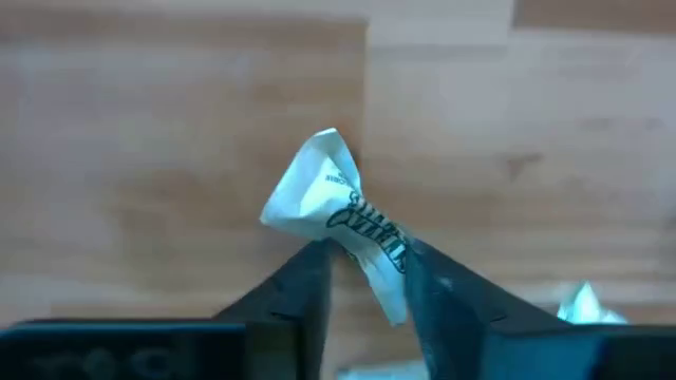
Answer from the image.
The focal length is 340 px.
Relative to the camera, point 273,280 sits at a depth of 7 cm.
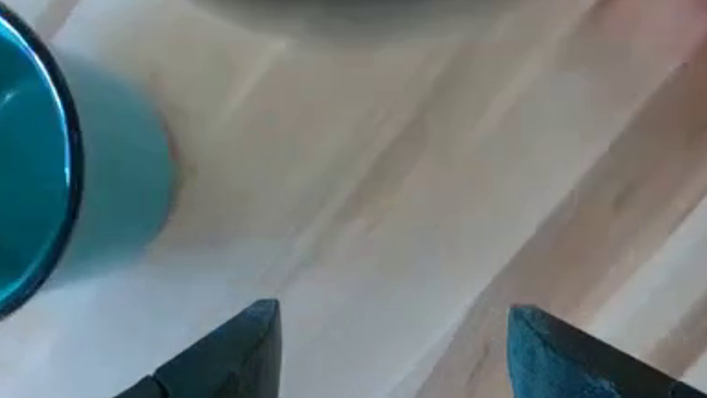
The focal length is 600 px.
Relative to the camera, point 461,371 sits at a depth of 26 cm.
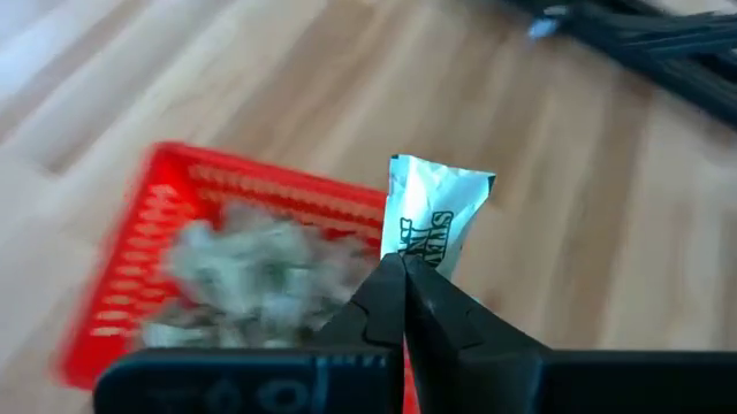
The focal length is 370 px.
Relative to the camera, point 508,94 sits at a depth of 33 cm.
